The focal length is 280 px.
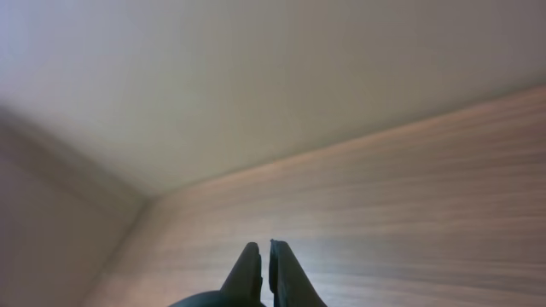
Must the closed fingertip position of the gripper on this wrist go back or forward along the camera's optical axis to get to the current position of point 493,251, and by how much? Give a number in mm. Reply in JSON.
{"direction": "forward", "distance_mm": 155}

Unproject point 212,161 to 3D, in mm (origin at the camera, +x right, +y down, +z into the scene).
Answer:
(-145, 22, 692)

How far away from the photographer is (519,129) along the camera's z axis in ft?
0.99

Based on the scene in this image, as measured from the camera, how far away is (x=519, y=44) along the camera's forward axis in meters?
0.31

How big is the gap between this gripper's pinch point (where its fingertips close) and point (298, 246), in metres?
0.33

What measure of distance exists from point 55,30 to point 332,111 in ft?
1.68

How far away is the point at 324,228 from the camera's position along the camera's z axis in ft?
1.29

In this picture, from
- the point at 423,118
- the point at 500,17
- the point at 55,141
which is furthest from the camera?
the point at 55,141

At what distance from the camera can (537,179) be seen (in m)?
0.26

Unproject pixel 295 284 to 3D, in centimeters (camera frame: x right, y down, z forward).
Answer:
(0.6, 3.0, 6.3)

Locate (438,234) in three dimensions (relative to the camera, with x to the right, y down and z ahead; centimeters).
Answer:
(17.7, 8.7, 29.0)

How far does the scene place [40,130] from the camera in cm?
81.8

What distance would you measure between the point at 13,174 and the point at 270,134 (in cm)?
77.4

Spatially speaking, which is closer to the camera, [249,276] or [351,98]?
[249,276]

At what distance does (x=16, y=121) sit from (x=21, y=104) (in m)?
0.11

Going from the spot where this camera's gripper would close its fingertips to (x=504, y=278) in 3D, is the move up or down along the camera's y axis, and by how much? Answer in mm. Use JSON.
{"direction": "down", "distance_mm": 72}

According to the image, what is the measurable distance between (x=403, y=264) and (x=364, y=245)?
2.02 inches

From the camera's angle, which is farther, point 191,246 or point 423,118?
point 191,246

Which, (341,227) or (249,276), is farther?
(341,227)

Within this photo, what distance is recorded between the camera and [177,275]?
1.843ft

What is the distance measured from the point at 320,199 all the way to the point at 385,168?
10.8cm

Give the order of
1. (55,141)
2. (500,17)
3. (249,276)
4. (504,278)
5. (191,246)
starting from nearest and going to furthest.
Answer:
(249,276), (504,278), (500,17), (191,246), (55,141)

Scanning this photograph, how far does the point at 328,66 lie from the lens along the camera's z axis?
401 mm

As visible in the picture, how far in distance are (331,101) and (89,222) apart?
0.88m

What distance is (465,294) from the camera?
0.24m

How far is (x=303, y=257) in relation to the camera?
386mm

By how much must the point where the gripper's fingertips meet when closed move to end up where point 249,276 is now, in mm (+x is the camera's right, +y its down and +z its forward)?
(-5, -5, -28)
